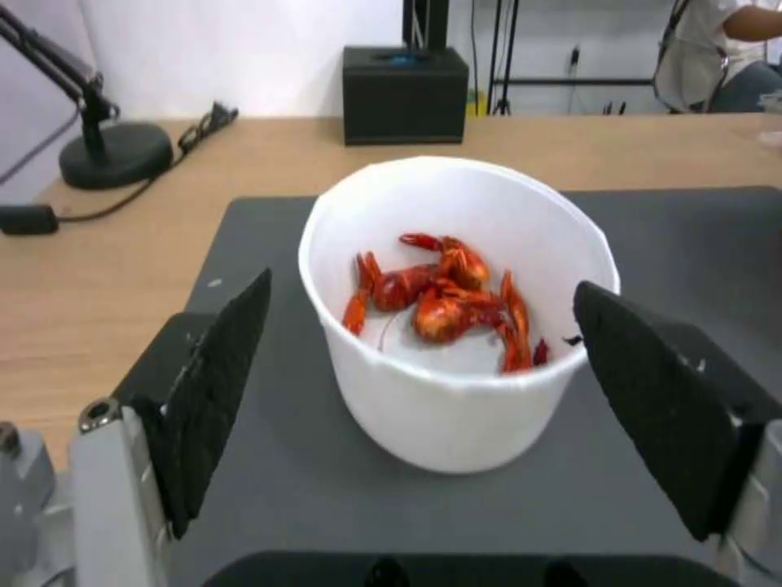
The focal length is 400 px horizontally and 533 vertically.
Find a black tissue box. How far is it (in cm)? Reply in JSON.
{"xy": [403, 96], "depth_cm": 63.0}
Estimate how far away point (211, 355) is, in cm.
9.3
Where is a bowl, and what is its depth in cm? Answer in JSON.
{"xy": [438, 406], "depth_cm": 24.0}
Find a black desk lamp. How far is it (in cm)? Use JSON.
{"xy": [115, 156], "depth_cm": 55.9}
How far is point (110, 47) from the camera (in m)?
0.669
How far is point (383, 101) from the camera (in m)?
0.630
